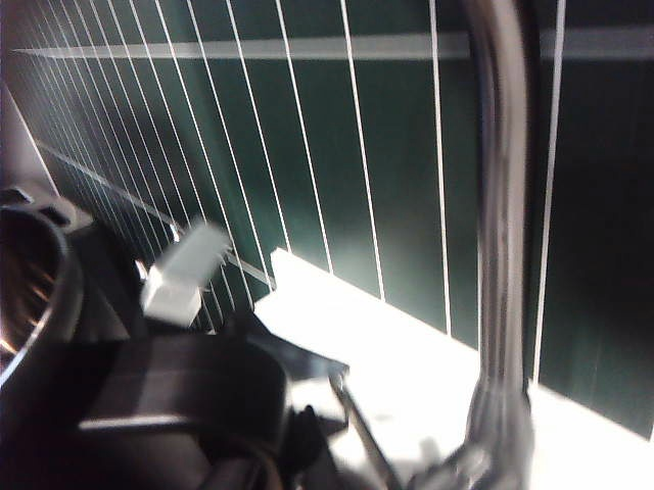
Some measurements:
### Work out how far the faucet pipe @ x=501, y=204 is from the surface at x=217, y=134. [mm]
443 millimeters

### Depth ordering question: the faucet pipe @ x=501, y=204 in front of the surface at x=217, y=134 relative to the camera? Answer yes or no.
yes

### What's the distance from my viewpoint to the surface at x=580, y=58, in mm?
226 millimeters

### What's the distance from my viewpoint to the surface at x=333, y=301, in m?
0.51 meters

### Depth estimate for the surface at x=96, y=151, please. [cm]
102 centimeters

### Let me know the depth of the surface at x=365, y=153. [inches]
15 inches

